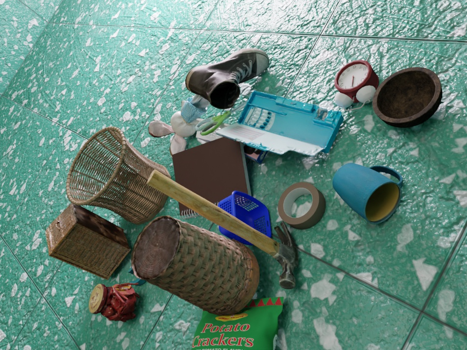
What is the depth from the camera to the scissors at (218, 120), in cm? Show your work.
Edges: (195, 129), (244, 105)
Real size parallel to the image plane ≈ 13.2 cm
Size in pixels = √((244 − 195)² + (129 − 105)²) = 55 px
Focal length ≈ 450 px
Depth = focal length × real size / size in pixels = 450 × 13.2 / 55 = 108.0 cm
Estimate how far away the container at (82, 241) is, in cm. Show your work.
Edges: (50, 224), (123, 260)
Real size parallel to the image plane ≈ 21.6 cm
Size in pixels = √((123 − 50)² + (260 − 224)²) = 81 px
Depth = focal length × real size / size in pixels = 450 × 21.6 / 81 = 120.0 cm
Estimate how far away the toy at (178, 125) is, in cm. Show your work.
Edges: (196, 94), (155, 137)
Real size parallel to the image plane ≈ 16.3 cm
Size in pixels = √((196 − 155)² + (137 − 94)²) = 59 px
Depth = focal length × real size / size in pixels = 450 × 16.3 / 59 = 124.3 cm
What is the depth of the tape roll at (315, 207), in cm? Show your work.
Edges: (277, 206), (325, 206)
Real size parallel to the image plane ≈ 9.8 cm
Size in pixels = 325 − 277 = 48 px
Depth = focal length × real size / size in pixels = 450 × 9.8 / 48 = 91.9 cm
